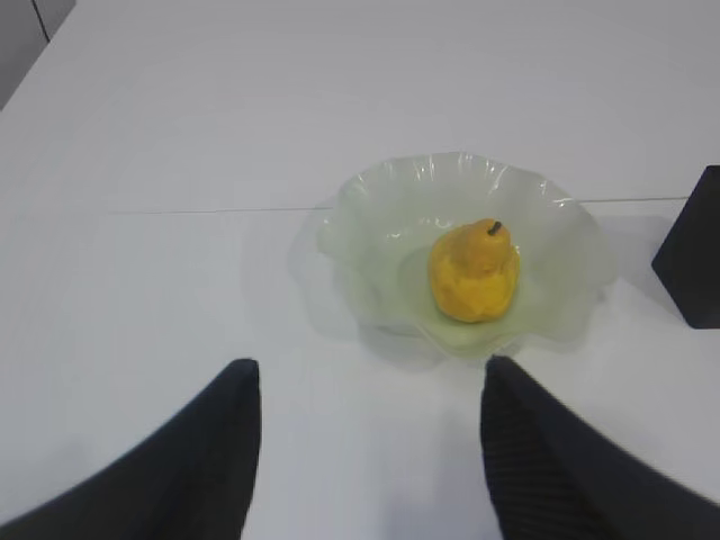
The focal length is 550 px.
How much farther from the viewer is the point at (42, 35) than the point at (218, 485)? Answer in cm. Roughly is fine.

The point at (42, 35) sits 89 cm further back.

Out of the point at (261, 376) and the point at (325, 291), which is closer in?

It's the point at (261, 376).

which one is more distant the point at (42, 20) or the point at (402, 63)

The more distant is the point at (42, 20).

